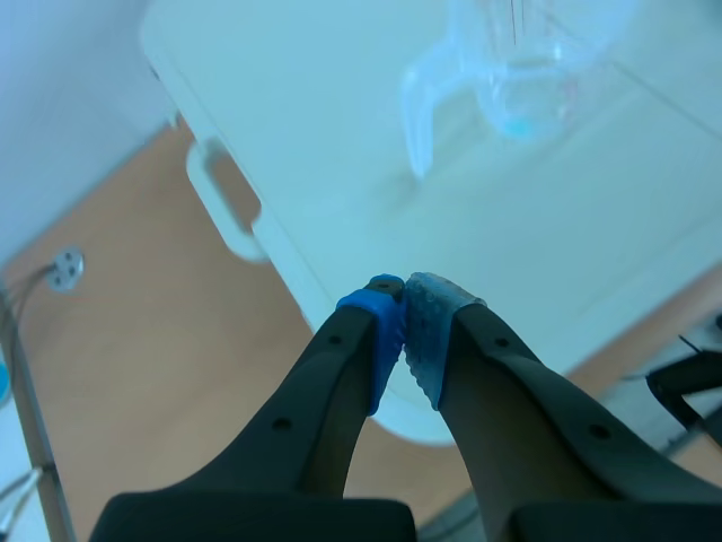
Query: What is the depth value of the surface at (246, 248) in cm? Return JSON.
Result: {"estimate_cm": 36.1}
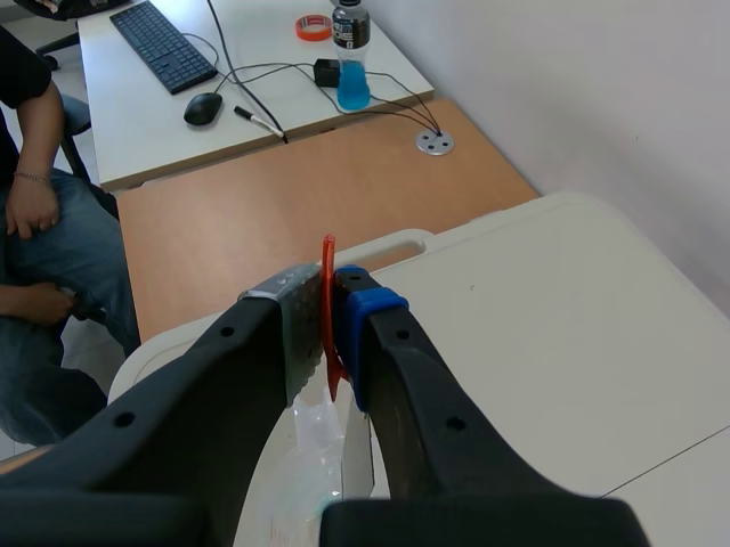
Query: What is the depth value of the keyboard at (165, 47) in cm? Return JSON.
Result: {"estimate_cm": 105.0}
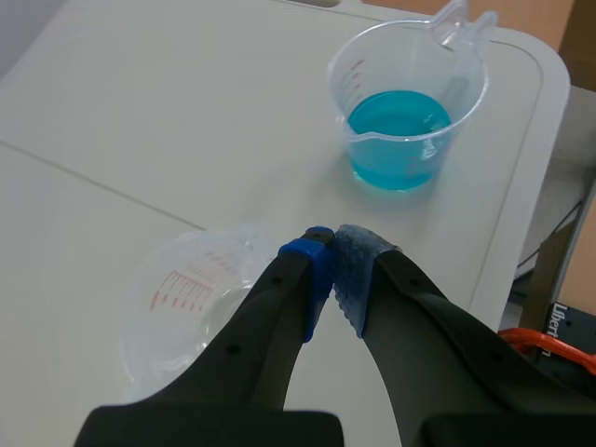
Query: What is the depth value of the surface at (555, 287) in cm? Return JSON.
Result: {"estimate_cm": 44.7}
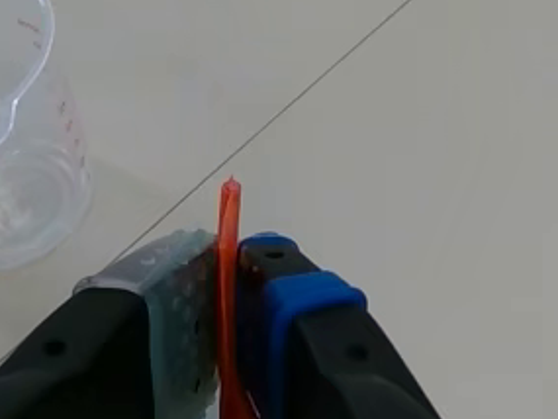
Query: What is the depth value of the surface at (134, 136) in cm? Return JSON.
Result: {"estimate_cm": 34.8}
